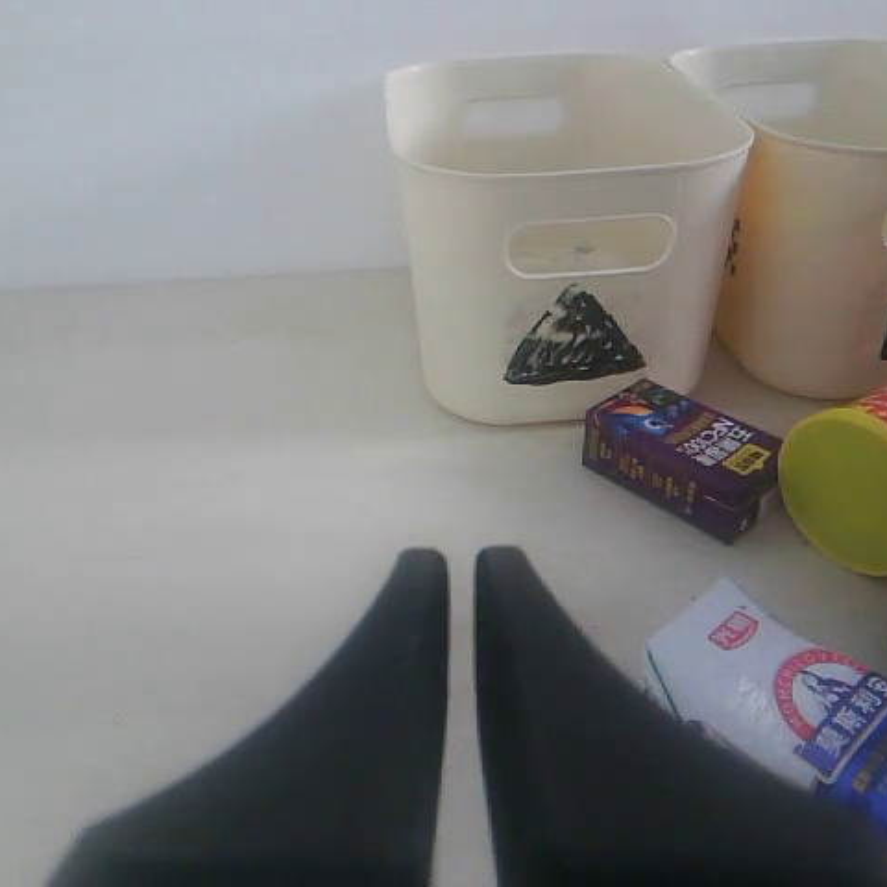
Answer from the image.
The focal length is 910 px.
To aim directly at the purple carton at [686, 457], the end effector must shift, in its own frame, down.
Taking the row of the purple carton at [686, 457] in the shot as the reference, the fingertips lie below it.
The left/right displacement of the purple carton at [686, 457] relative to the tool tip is 96 mm to the right.
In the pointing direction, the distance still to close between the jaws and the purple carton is 266 mm.
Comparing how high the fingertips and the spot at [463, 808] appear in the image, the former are higher.
